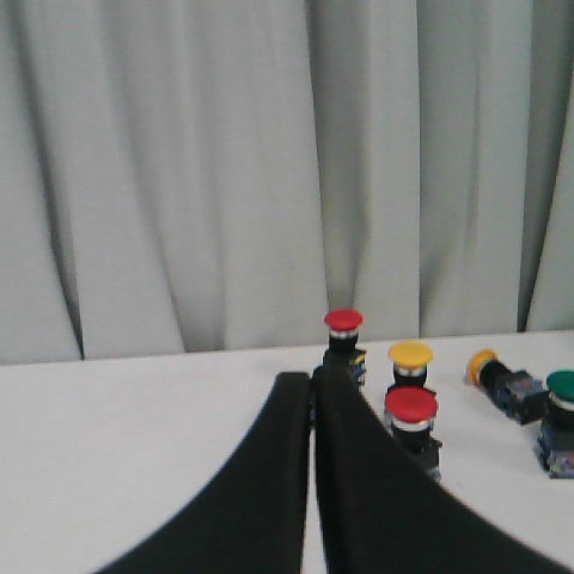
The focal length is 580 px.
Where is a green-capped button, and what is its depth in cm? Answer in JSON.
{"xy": [572, 385], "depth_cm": 43.4}
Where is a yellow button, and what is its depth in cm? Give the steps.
Position in the image: (410, 353)
Edges: (389, 355), (432, 355)
Size in pixels = 432 − 389 = 43 px
Physical size ≈ 3.5 cm
Distance from the camera = focal length × physical size / size in pixels = 580 × 3.5 / 43 = 47.2 cm
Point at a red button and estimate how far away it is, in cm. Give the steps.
Position in the image: (410, 403)
Edges: (385, 404), (437, 404)
Size in pixels = 437 − 385 = 52 px
Physical size ≈ 3.6 cm
Distance from the camera = focal length × physical size / size in pixels = 580 × 3.6 / 52 = 40.2 cm
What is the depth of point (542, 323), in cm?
69.5
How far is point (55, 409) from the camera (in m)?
0.568
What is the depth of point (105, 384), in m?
0.610
